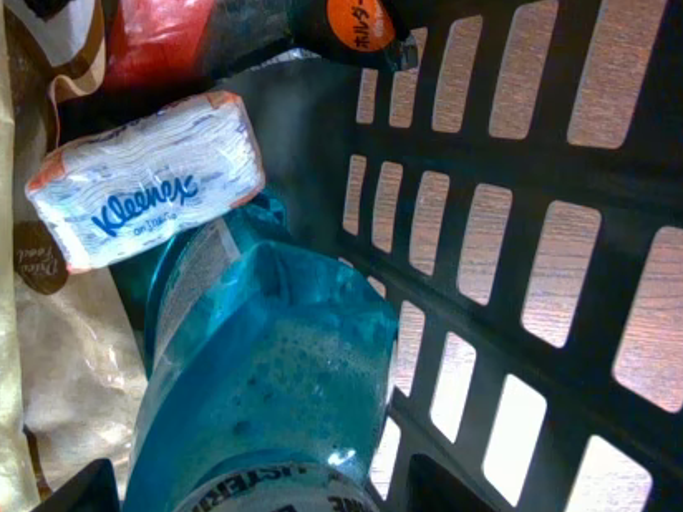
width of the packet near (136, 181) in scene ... 31 millimetres
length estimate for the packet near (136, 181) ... 59 millimetres
